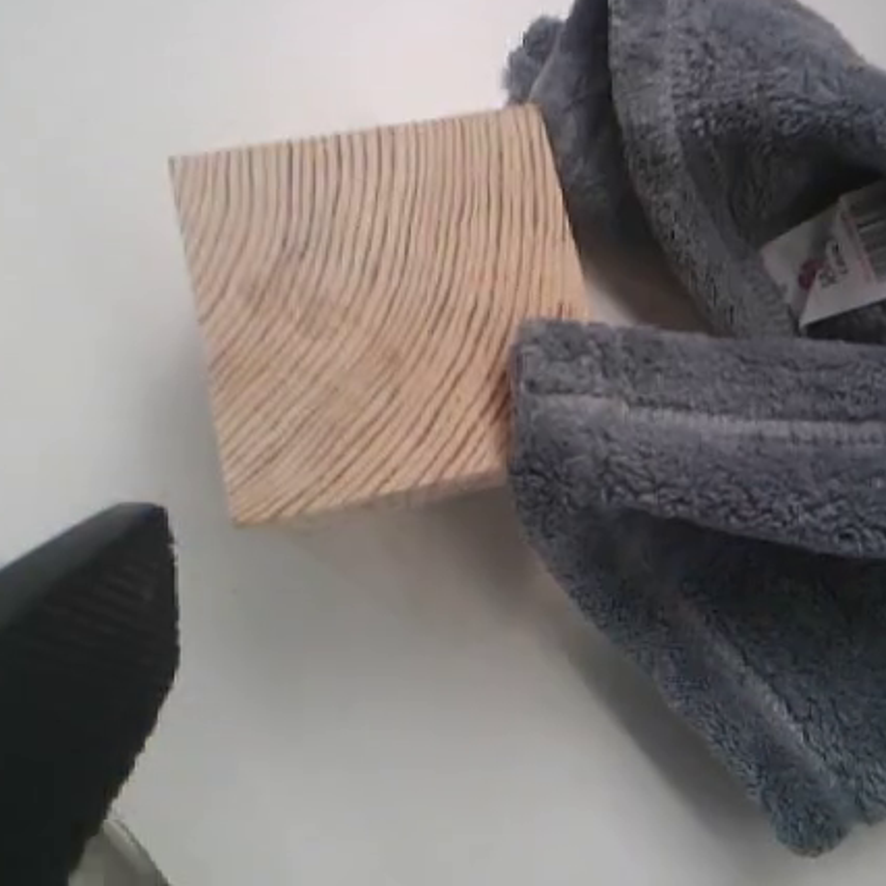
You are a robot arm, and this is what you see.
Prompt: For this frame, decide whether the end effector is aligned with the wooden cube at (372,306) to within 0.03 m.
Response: no

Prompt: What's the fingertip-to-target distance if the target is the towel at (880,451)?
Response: Estimated at 0.125 m.

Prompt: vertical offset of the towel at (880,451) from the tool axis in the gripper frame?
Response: Move the gripper 0.030 m down.

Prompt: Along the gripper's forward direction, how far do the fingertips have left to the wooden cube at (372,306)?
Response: Roughly 0.100 m ahead of the tips.

